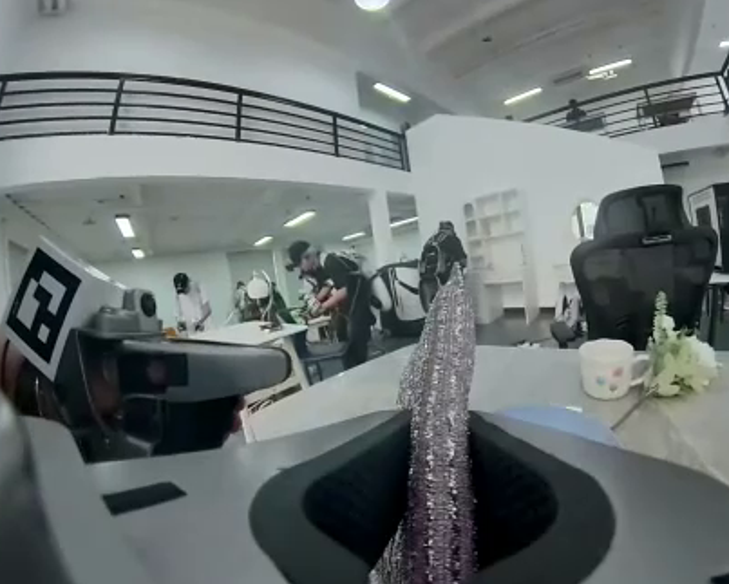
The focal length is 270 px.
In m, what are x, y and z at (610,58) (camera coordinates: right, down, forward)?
(4.020, -4.228, 2.571)

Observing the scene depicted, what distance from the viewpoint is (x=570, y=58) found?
3.076 m

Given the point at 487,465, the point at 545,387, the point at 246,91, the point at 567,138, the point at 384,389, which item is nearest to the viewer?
the point at 487,465

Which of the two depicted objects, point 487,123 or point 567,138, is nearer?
point 567,138

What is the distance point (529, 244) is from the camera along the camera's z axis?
10.719 ft

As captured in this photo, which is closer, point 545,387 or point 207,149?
point 545,387

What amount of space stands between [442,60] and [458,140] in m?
2.125

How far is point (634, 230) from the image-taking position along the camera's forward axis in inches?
22.00

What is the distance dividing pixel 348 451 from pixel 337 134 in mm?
4576

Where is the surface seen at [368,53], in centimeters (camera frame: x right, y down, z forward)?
(-18.3, -416.5, 394.5)

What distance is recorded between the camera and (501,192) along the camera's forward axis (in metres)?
3.480

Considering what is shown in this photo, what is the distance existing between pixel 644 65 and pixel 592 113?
1.384 m

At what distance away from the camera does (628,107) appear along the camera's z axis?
266.8cm

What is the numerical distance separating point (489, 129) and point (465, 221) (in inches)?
59.73

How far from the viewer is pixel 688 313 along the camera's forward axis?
19.66 inches

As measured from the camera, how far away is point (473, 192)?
3840 millimetres

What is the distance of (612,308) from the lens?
66.2 centimetres

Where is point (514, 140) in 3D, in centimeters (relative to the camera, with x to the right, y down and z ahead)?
(207.2, -224.1, 321.9)

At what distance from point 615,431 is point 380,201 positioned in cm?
447.4

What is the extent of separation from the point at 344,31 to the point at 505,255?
4.513 meters

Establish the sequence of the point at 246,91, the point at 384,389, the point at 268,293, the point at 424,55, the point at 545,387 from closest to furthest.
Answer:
1. the point at 545,387
2. the point at 384,389
3. the point at 268,293
4. the point at 246,91
5. the point at 424,55

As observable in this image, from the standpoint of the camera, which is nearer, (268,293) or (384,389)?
(384,389)

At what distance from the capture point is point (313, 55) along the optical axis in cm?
364.1
